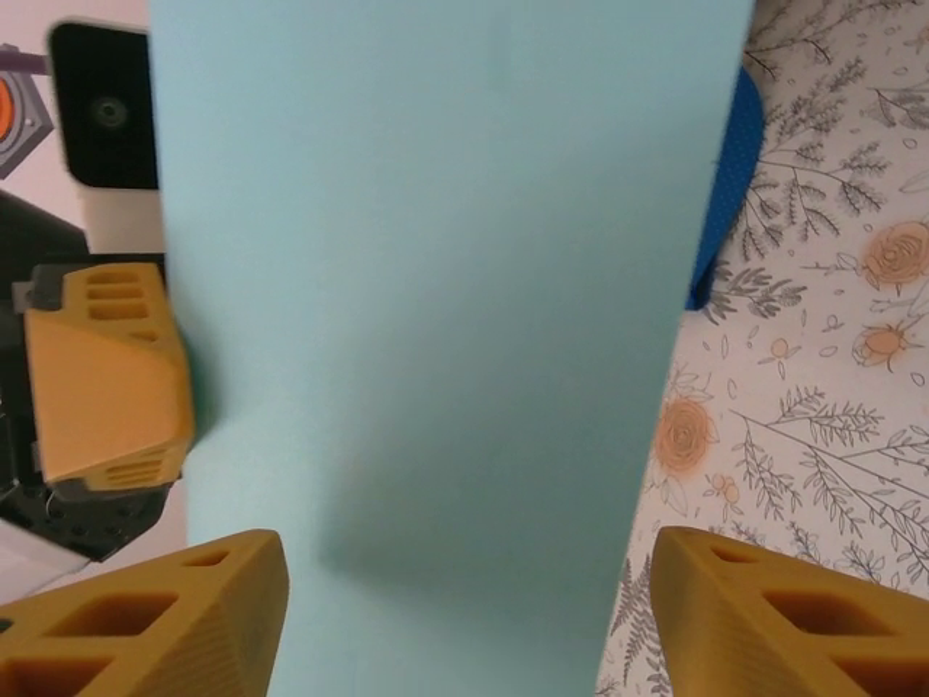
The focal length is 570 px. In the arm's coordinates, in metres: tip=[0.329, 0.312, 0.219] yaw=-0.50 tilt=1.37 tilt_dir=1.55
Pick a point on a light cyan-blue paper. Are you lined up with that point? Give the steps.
Light cyan-blue paper: at (453, 301)
Spot straight below the gripper: right of the image
Error right in the image ≈ 0.025 m (as if seen from straight overhead; perspective puts the point's pixel left of the landing spot)
Error up in the image ≈ 0.030 m
Image right, in the arm's axes = (cos(yaw), sin(yaw)) = (cos(-0.50), sin(-0.50)) = (0.878, -0.479)
Image up, in the arm's axes = (-sin(yaw), cos(yaw)) = (0.479, 0.878)
Move = error right × image right + error up × image up = 0.025 × (0.878, -0.479) + 0.030 × (0.479, 0.878) = (0.036, 0.014) m
Goal = tip + move = (0.329, 0.312) + (0.036, 0.014) = (0.365, 0.326) m
Distance to move = √(0.036² + 0.014²) = 0.039 m
Lined up (within 0.02 m)? 0.039 ≥ 0.02, so no
